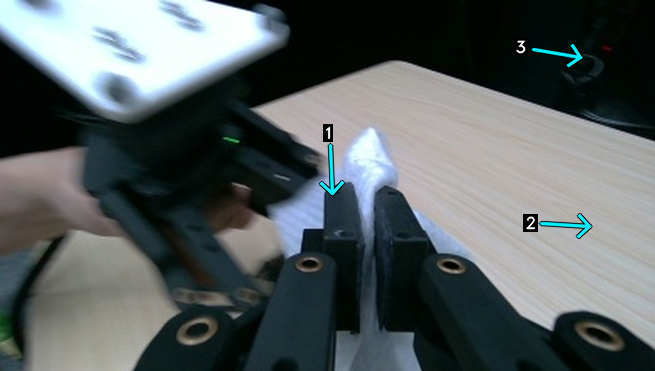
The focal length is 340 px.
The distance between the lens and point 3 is 127 cm.
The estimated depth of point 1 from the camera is 10 cm.
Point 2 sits 28 cm from the camera.
